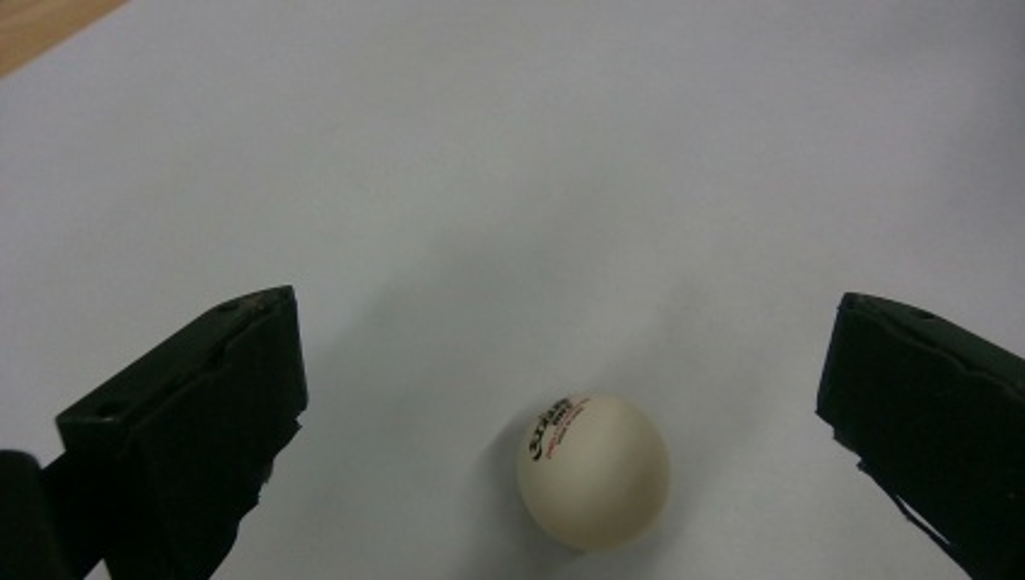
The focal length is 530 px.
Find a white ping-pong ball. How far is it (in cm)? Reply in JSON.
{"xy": [593, 470], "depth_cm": 12.5}
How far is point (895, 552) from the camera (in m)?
0.147
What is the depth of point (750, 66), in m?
0.227
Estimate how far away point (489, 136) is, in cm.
21.6
